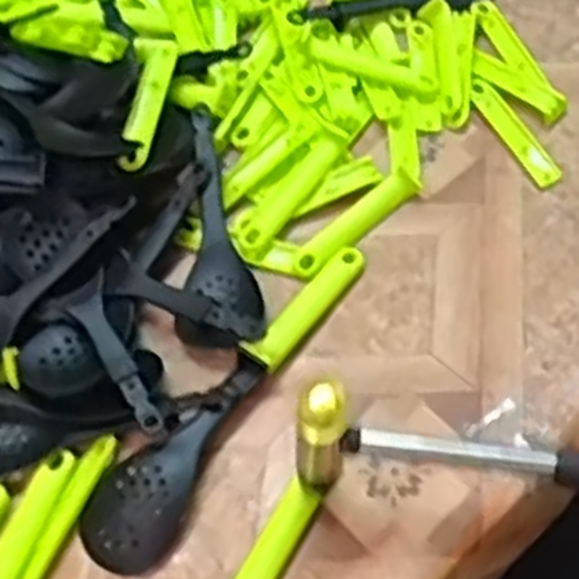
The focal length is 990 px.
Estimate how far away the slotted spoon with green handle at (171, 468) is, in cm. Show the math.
Opposite edges: (343, 249), (119, 575)
Physical size ≈ 17.2 cm
Size in pixels = √((343 - 119)² + (575 - 249)²) = 396 px
Depth = focal length × physical size / size in pixels = 990 × 17.2 / 396 = 43.0 cm
